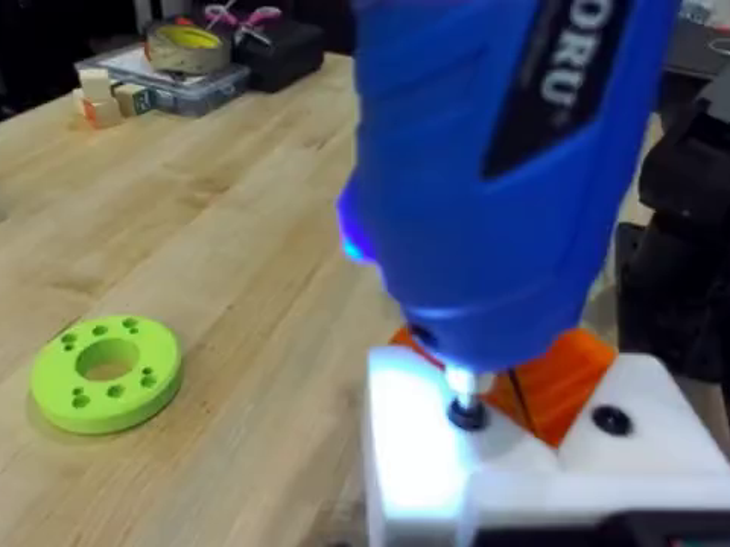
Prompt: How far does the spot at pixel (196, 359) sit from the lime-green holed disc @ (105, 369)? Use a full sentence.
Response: The distance from the lime-green holed disc @ (105, 369) to the spot at pixel (196, 359) is 5.8 centimetres.

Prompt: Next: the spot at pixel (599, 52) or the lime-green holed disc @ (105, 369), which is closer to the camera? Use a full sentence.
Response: Out of the spot at pixel (599, 52) and the lime-green holed disc @ (105, 369), closest to the camera is the spot at pixel (599, 52).

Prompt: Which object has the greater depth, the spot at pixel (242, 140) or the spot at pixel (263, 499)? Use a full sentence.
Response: In terms of distance to the camera, between the spot at pixel (242, 140) and the spot at pixel (263, 499) the larger belongs to the spot at pixel (242, 140).

